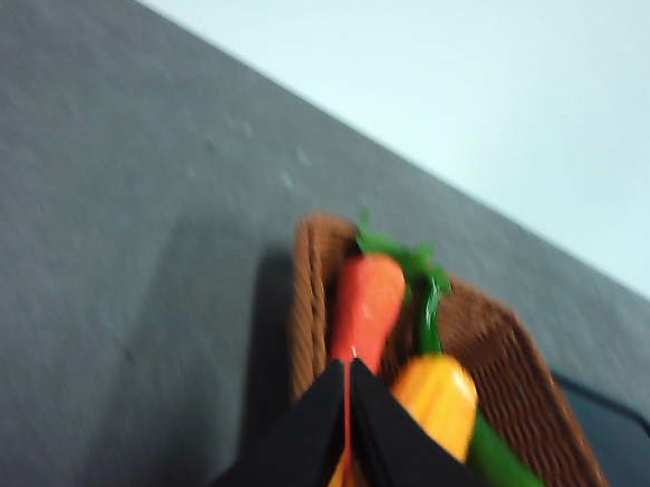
(1) Camera-to-spot at pixel [198, 474] range, in meters?
Solution: 0.234
(2) Camera-to-spot at pixel [631, 1] range, in meters?
Solution: 0.655
(3) Camera-to-spot at pixel [317, 210] range, in meters?
Solution: 0.509
(4) Camera-to-spot at pixel [385, 203] range, in meters?
Solution: 0.636
(5) Camera-to-spot at pixel [248, 265] range, in meters?
Solution: 0.377
(6) Camera-to-spot at pixel [5, 115] range, in meters?
Solution: 0.356
